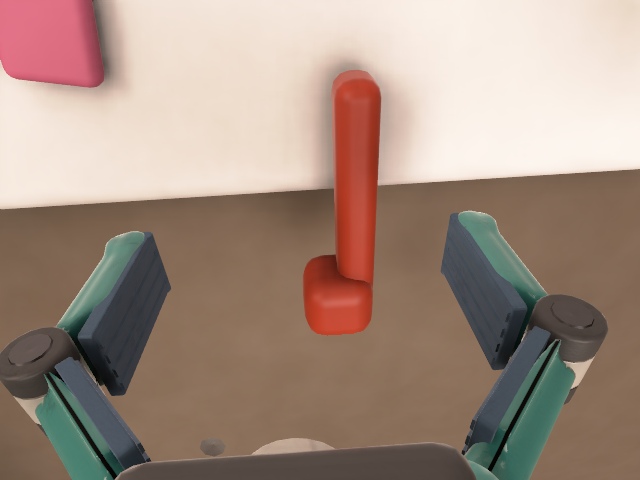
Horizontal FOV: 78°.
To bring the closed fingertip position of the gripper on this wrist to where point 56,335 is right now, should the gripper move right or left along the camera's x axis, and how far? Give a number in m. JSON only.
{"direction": "left", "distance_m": 0.055}

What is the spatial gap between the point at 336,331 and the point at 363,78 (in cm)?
13.2

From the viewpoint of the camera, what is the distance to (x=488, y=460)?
0.073 m

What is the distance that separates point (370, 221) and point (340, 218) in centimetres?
1.5

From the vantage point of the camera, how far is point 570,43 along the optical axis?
7.21 inches

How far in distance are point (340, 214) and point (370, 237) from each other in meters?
0.020

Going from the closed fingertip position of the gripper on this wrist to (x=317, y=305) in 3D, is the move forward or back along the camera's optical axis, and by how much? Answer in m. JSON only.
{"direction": "forward", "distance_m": 0.075}

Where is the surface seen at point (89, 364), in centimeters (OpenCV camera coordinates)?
(-6.0, 3.2, 10.3)

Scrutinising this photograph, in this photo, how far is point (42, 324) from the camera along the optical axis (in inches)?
13.82

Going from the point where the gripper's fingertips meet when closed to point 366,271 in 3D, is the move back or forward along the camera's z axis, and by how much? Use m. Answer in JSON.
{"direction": "forward", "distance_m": 0.075}

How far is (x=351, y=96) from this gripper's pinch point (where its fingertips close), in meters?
0.067

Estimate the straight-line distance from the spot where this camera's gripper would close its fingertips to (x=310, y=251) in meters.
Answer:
0.184

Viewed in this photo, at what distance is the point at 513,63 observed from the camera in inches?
7.36

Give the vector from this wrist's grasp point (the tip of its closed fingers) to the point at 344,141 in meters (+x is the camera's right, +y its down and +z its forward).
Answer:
(0.016, -0.046, 0.033)

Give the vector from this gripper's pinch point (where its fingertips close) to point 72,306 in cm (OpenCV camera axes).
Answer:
(-5.8, 1.3, -3.5)

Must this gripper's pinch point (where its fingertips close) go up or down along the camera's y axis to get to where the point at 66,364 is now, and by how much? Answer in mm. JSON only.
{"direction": "down", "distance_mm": 23}

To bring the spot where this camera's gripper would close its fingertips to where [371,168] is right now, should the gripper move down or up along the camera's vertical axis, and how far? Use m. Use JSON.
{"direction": "up", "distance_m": 0.035}

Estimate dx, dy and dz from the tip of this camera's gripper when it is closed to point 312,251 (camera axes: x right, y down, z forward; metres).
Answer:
(-0.001, 0.006, 0.184)

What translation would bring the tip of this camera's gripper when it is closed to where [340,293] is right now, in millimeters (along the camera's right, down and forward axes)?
(16, 25, 73)

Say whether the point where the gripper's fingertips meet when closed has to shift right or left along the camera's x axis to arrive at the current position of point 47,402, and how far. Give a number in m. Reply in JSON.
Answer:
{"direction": "left", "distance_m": 0.053}
